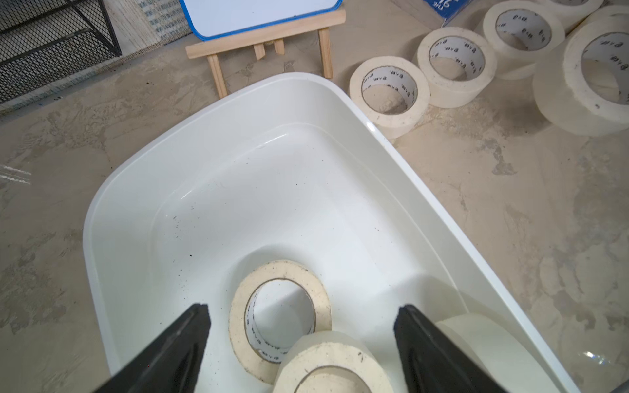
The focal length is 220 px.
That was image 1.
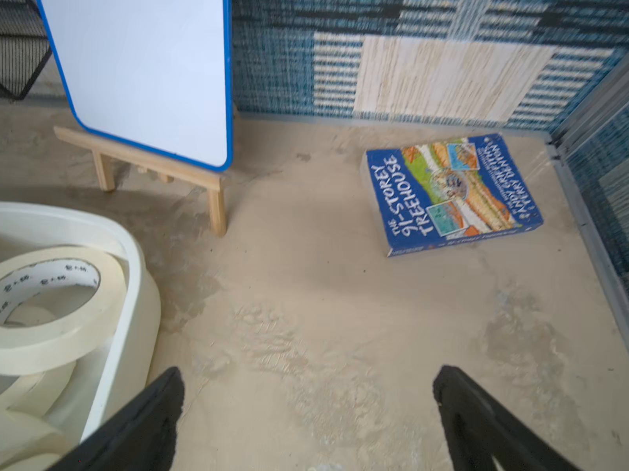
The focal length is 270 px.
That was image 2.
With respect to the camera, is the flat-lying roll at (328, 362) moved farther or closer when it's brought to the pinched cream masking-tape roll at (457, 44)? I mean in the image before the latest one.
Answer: farther
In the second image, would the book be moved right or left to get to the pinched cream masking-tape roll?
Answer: left
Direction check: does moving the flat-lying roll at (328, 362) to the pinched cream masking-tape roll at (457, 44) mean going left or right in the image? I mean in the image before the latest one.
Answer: right
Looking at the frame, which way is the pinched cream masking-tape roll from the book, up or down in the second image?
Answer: down
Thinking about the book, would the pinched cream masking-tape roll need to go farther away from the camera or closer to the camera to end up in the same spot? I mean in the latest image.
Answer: farther
